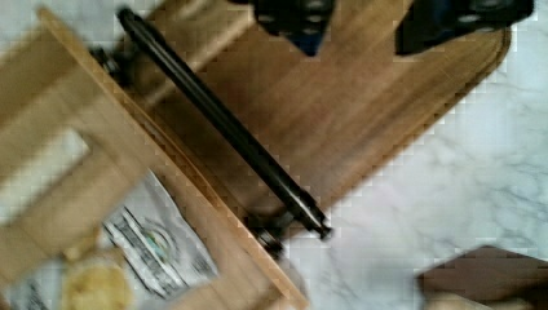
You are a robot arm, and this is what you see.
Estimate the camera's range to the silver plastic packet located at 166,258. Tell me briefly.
I'd say 38.8cm.

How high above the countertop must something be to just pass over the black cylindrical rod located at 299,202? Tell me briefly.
Its top is 8.0cm up.

